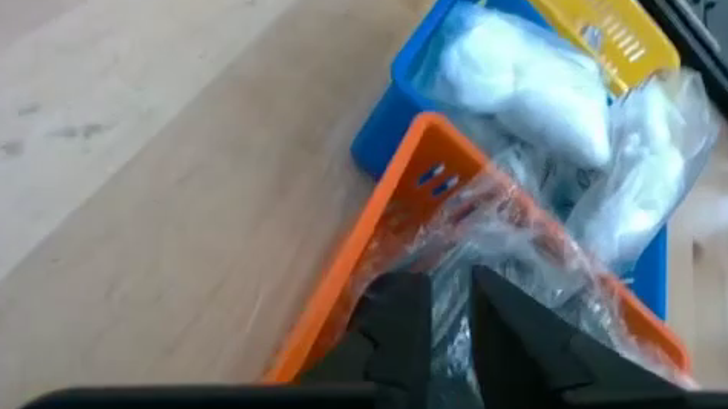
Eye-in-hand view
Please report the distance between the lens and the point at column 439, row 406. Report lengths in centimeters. About 13 cm.
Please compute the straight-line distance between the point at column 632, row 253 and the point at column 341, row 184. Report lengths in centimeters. Somewhere around 12 cm.
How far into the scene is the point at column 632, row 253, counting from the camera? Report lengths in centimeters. The point at column 632, row 253 sits about 18 cm away.
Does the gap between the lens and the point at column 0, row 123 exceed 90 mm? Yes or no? yes
